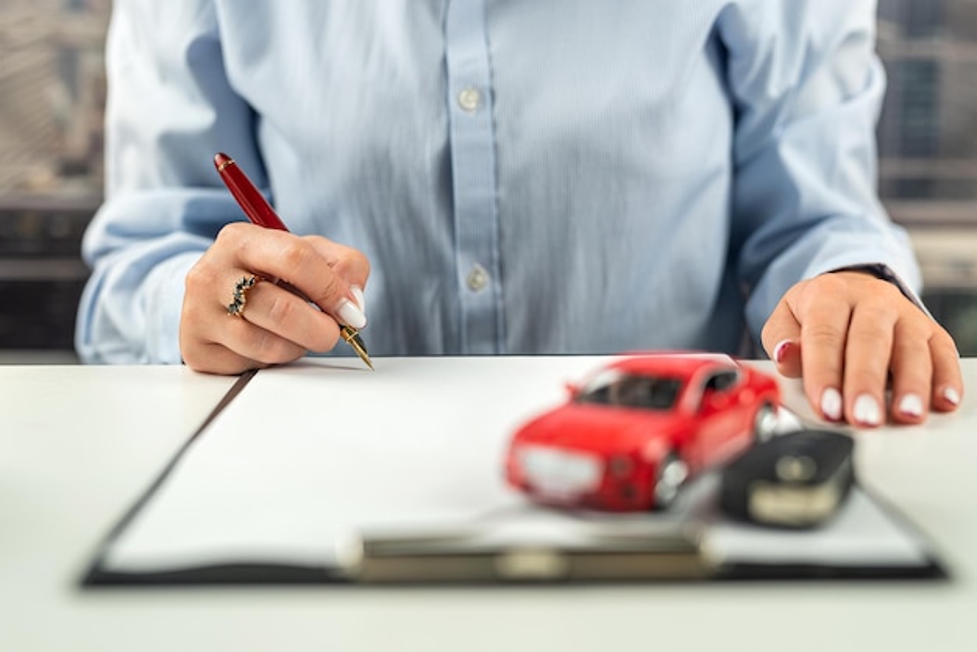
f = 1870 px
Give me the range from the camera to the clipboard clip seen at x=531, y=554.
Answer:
51 cm.
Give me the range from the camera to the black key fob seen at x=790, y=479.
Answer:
53 cm.
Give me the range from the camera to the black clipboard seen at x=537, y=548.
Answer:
51 cm.
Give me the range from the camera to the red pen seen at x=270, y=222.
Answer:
83 cm.
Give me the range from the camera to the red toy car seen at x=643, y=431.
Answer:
54 cm.
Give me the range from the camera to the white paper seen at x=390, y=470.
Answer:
58 cm.
